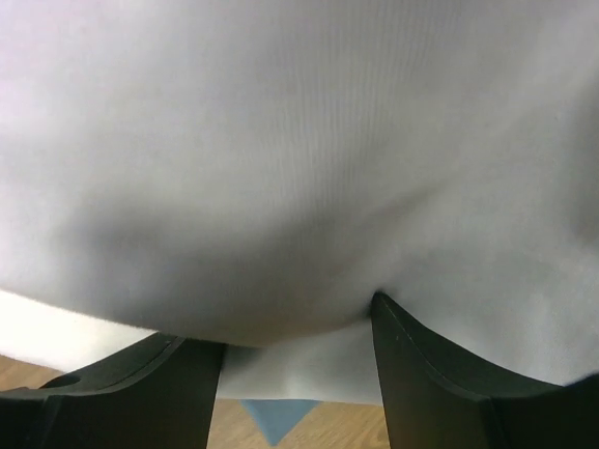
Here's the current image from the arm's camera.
[request] Depth to the white cloth @ column 147, row 194, please.
[reply] 11.8 centimeters.
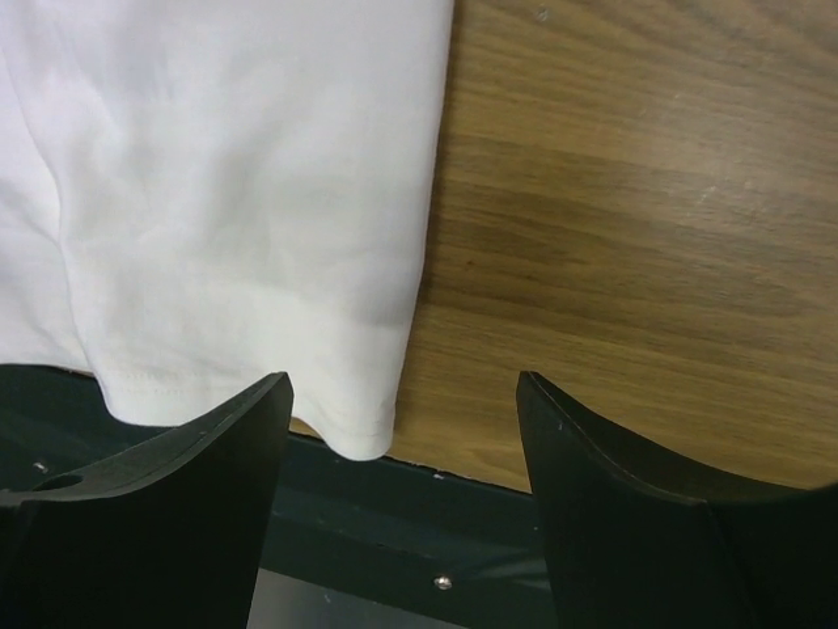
[request] Depth to the white cloth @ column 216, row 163, please.
[reply] 16.2 centimeters.
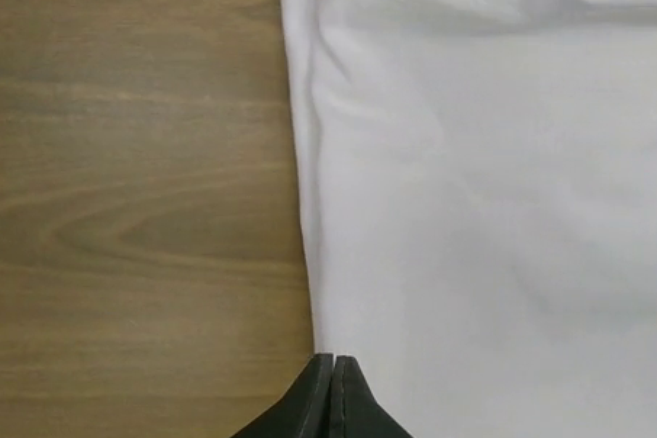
[request] Depth to the white cloth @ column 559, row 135, please.
[reply] 20.9 centimeters.
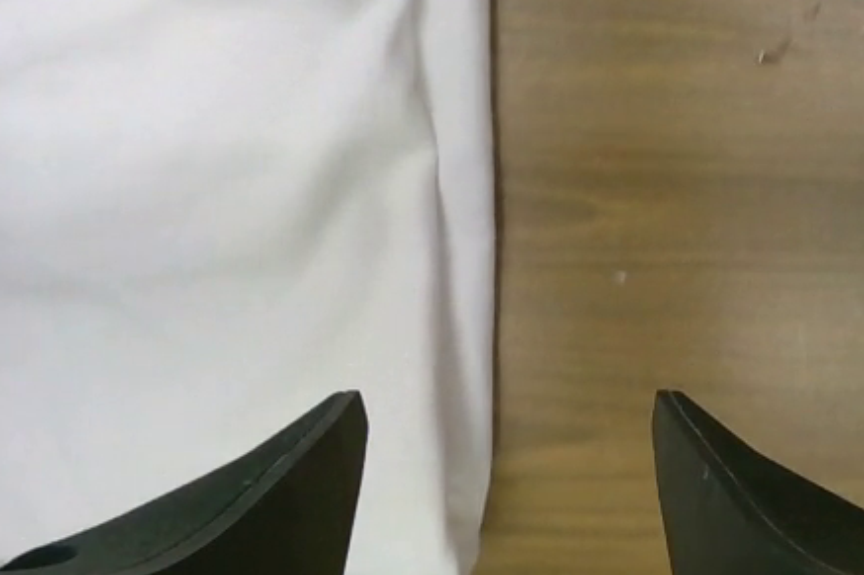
[request] Depth to the white cloth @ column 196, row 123, please.
[reply] 23.1 centimeters.
